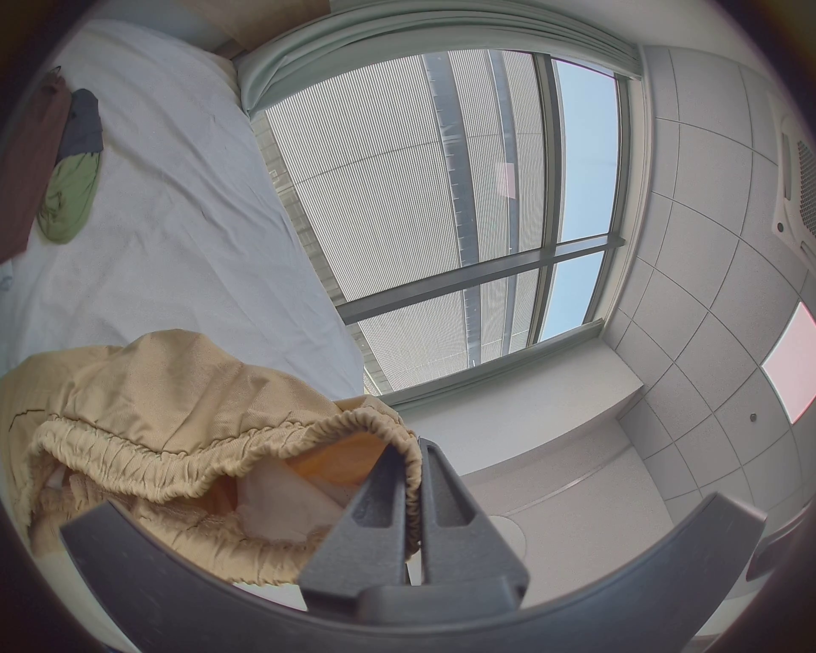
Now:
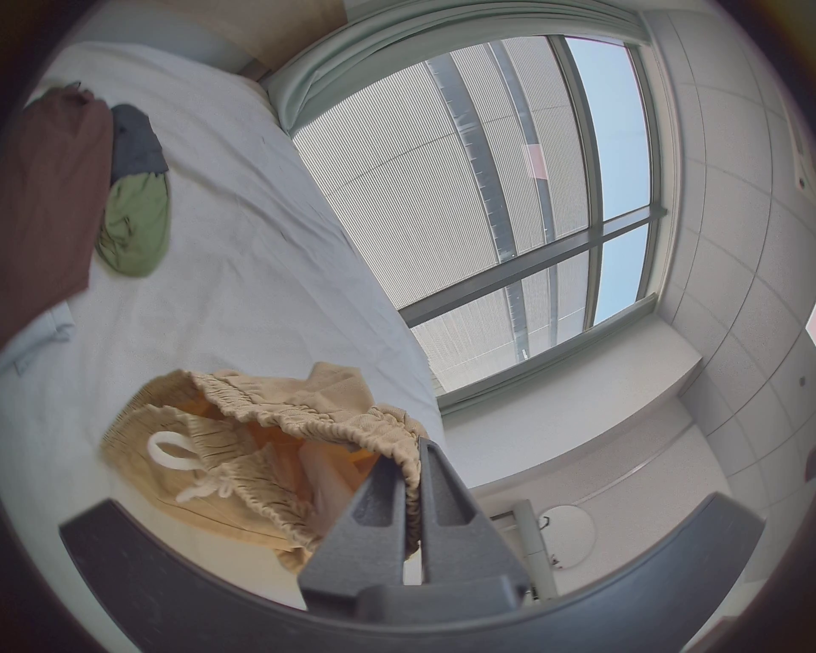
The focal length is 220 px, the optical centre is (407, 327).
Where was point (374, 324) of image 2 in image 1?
[296, 315]
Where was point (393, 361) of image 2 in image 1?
[312, 355]
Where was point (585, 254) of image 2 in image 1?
[535, 272]
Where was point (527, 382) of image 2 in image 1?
[464, 392]
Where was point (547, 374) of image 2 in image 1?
[485, 386]
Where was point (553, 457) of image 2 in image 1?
[483, 467]
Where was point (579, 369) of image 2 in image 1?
[518, 383]
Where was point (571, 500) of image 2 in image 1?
[504, 511]
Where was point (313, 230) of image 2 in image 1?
[244, 211]
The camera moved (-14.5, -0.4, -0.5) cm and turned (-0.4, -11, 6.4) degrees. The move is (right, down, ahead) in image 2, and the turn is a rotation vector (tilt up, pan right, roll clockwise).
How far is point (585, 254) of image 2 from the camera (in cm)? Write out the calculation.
In image 1: (535, 272)
Lens distortion: too large to triangulate
Depth by eye: about 140.7 cm
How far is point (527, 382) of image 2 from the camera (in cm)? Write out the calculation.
In image 1: (464, 392)
Lens distortion: too large to triangulate
Depth by eye: about 191.8 cm
